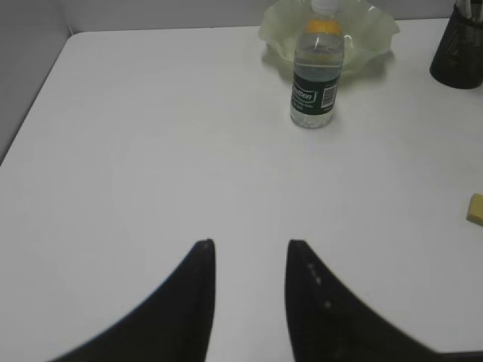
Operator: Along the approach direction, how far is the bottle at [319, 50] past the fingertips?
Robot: 34.1 centimetres
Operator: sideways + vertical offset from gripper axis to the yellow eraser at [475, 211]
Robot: right: 24.4 centimetres and down: 11.3 centimetres
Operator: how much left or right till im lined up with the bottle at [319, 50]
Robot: right: 8.4 centimetres
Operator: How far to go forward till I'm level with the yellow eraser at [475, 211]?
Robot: 25.4 centimetres
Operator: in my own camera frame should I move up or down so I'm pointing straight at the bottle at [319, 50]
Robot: up
